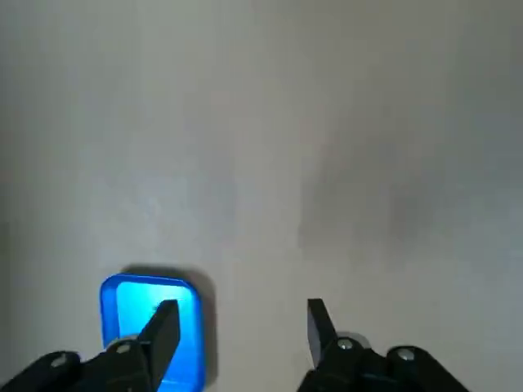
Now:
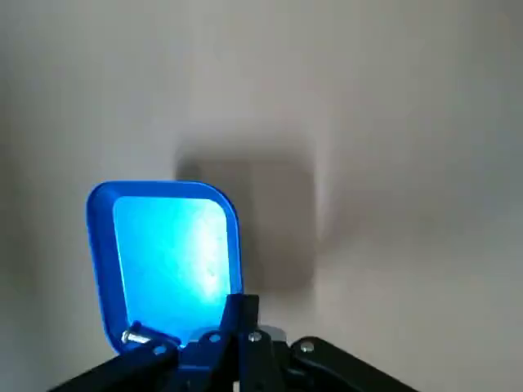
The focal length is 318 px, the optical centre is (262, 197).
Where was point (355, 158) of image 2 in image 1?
[277, 237]
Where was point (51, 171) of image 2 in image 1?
[31, 223]
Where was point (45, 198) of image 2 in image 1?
[22, 245]
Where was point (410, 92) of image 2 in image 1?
[316, 195]
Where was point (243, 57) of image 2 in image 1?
[198, 155]
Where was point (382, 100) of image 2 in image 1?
[297, 197]
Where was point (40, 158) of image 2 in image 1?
[21, 210]
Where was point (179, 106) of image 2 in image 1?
[146, 184]
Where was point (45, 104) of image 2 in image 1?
[31, 168]
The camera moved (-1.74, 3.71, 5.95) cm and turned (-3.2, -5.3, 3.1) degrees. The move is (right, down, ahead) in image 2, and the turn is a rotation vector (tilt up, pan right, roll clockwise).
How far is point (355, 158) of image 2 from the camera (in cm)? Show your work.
In image 1: (277, 237)
Lens distortion: small
With the camera's turn undone = (277, 237) rotated by (3.2, 5.3, -3.1) degrees = (308, 218)
Shift in y = 218 - 158 = 60 px
Pixels from centre = 218 - 197 = 21 px
Depth = (focal length * move down - pixels from centre * move ahead) / shift = (318 * 3.71 - 21 * 5.95) / 60 = (1179.78 - 124.95) / 60 = 1054.83 / 60 = 17.6 cm
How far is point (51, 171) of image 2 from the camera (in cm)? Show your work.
In image 1: (31, 223)
Lens distortion: small
With the camera's turn undone = (31, 223) rotated by (3.2, 5.3, -3.1) degrees = (75, 215)
Shift in y = 215 - 171 = 44 px
Pixels from centre = 215 - 197 = 18 px
Depth = (focal length * move down - pixels from centre * move ahead) / shift = (318 * 3.71 - 18 * 5.95) / 44 = (1179.78 - 107.1) / 44 = 1072.68 / 44 = 24.4 cm
